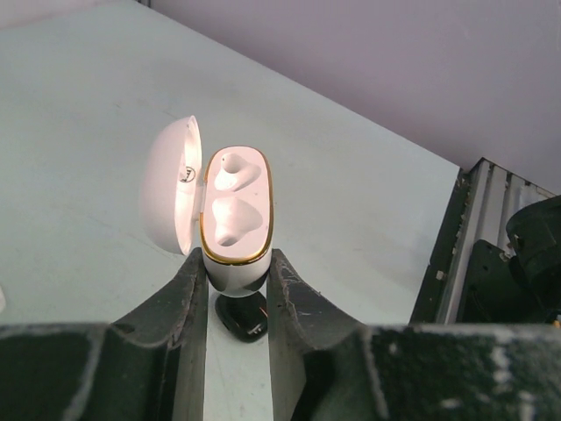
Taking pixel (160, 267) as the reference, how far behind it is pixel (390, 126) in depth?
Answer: 342 millimeters
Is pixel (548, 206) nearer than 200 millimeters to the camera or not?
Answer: No
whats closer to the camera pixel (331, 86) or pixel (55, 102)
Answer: Pixel (55, 102)
